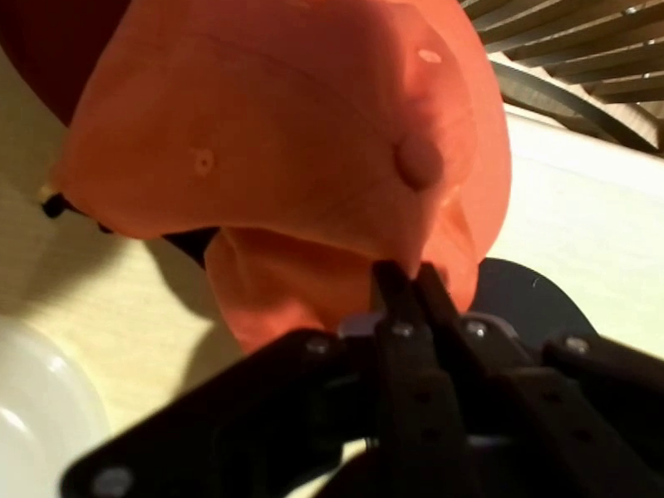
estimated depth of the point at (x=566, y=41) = 53 cm.
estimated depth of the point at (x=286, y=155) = 17 cm.
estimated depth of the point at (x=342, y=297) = 18 cm.
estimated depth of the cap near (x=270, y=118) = 17 cm.
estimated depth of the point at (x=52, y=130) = 37 cm.
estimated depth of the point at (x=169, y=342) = 42 cm.
